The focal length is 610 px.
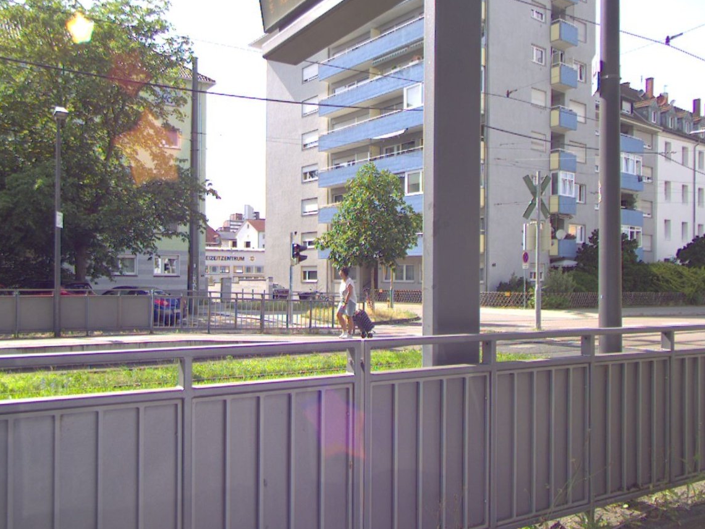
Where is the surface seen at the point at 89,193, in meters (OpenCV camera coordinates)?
(-10.82, -2.83, 23.92)

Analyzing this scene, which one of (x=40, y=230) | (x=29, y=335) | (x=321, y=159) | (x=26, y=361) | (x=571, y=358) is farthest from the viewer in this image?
(x=321, y=159)

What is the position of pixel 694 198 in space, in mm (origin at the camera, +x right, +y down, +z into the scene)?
(31144, -5821, 61511)

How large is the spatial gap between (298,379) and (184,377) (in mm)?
1640

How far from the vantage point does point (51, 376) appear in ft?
26.3

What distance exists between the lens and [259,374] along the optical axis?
8806 millimetres

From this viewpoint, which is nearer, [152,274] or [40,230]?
[40,230]

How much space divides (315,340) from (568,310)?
21.4 m

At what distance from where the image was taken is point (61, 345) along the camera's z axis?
32.4 ft

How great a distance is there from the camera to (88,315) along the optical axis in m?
12.4

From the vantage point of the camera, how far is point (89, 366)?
980 cm

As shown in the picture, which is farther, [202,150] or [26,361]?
[202,150]

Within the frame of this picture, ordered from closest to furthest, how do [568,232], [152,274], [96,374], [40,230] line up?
[96,374] < [40,230] < [152,274] < [568,232]

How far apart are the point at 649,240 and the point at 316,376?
173ft

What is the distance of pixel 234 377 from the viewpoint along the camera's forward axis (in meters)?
8.60

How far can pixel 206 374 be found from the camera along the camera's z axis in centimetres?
893

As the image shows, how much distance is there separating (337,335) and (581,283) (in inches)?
1083

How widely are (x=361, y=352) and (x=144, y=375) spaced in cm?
439

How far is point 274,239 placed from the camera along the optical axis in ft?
179

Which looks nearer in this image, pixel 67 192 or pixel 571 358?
pixel 571 358

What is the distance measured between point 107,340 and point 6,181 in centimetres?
1142

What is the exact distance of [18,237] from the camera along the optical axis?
1937cm

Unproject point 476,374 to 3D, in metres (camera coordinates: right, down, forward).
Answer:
(1.79, 1.57, 9.35)
